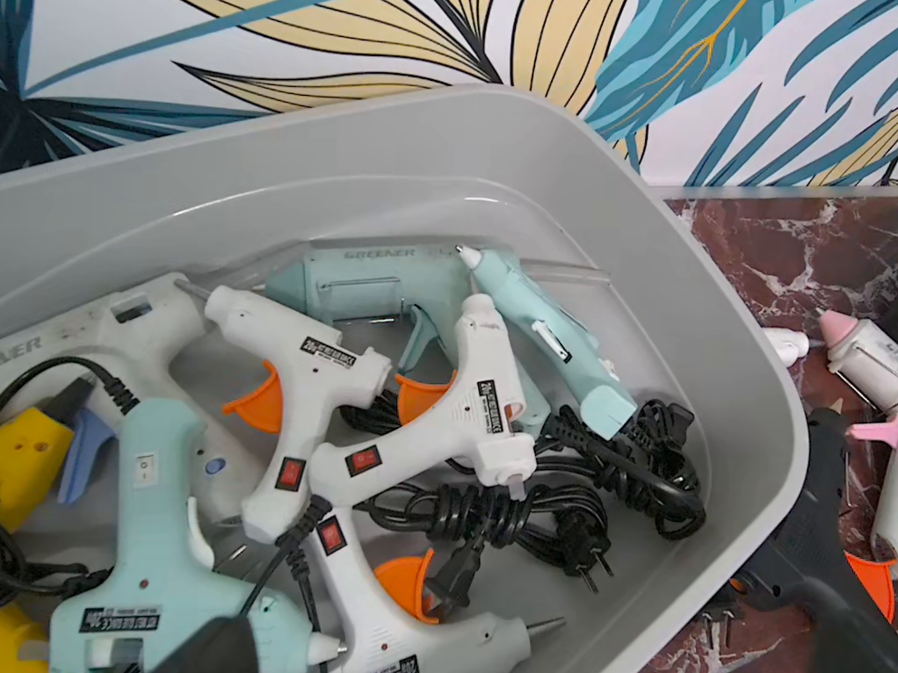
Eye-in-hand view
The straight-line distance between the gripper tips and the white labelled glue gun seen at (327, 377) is 24.6 cm.
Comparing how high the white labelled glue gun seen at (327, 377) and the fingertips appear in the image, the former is higher.
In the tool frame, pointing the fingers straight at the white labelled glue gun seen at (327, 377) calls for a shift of 11.0 cm left and 8.7 cm down.
